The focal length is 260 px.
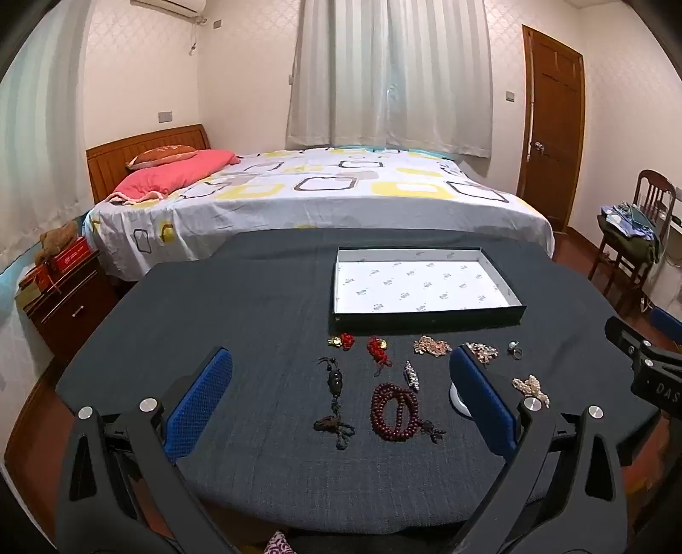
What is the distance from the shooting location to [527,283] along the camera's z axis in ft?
1.59

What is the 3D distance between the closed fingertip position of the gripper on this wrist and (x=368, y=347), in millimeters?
238

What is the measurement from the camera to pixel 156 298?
464 millimetres

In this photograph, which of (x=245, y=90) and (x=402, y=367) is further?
(x=245, y=90)

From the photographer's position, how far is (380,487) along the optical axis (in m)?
0.20

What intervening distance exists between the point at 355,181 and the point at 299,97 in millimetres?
1377

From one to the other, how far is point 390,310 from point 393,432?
0.22m

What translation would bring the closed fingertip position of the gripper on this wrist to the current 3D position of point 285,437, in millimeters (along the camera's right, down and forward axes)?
(-62, 145, 117)

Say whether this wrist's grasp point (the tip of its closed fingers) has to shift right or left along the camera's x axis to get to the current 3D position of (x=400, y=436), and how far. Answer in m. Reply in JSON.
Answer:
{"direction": "right", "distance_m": 0.064}

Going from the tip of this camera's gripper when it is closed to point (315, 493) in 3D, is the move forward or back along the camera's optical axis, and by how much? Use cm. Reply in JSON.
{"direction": "forward", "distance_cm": 6.1}

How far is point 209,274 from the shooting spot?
534 mm

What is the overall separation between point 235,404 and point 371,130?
2.04m

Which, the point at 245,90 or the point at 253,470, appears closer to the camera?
the point at 253,470

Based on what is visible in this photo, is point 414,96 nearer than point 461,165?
Yes

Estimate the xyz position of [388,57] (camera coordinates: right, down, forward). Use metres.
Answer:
(0.358, -1.664, 1.474)

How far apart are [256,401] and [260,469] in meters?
0.09

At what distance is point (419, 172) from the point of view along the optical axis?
112.8 centimetres

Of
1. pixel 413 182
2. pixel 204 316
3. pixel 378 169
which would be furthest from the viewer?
pixel 378 169

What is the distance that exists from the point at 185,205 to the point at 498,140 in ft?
7.63

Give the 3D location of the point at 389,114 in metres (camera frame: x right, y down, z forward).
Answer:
(0.371, -1.253, 1.749)

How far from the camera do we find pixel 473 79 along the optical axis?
1460 millimetres

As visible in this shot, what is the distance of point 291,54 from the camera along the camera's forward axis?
156.9 cm

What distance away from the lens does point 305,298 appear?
18.25 inches

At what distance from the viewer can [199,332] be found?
1.261ft

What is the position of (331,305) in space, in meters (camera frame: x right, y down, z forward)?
(-0.017, 0.051, 0.445)

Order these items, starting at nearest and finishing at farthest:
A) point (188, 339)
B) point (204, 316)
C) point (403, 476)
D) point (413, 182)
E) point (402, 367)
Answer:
point (403, 476), point (402, 367), point (188, 339), point (204, 316), point (413, 182)

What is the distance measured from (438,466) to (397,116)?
83.68 inches
